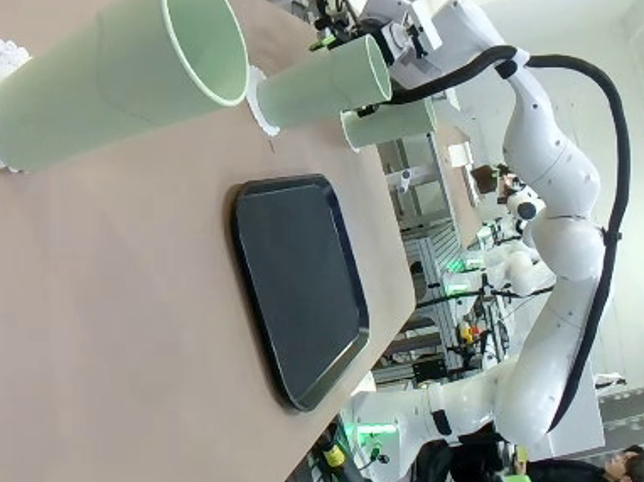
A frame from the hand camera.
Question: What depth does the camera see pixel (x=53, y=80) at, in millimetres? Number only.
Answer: 315

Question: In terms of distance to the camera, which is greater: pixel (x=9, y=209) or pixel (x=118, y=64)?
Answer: pixel (x=9, y=209)

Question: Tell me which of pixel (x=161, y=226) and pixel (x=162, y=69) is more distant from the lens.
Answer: pixel (x=161, y=226)

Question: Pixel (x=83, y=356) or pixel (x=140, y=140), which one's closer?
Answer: pixel (x=83, y=356)

